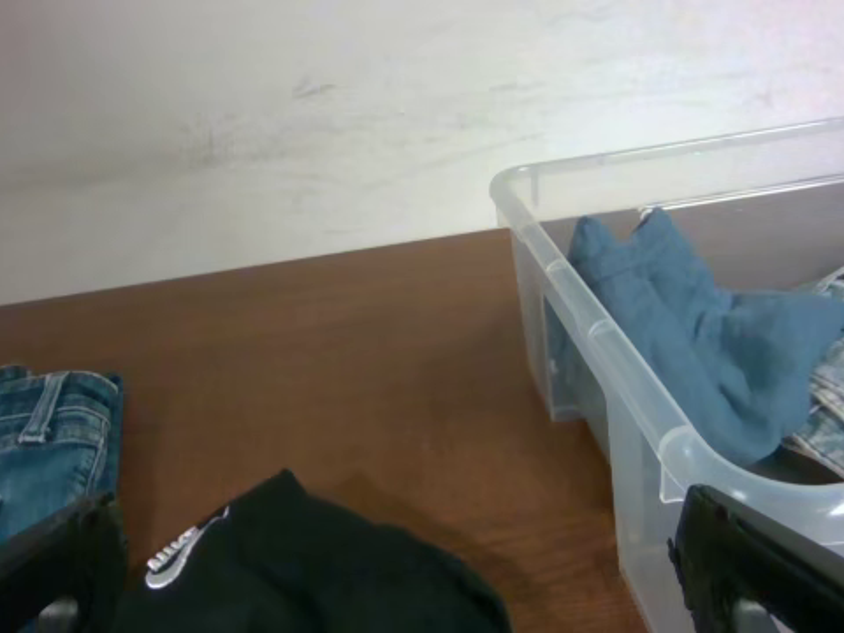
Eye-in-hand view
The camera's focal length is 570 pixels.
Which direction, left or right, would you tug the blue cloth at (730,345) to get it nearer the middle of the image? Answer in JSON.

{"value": "left"}

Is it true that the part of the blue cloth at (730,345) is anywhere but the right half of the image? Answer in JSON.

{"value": "no"}

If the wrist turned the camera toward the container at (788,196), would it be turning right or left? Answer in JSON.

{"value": "right"}

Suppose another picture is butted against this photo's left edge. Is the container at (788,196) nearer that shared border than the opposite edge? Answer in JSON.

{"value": "no"}

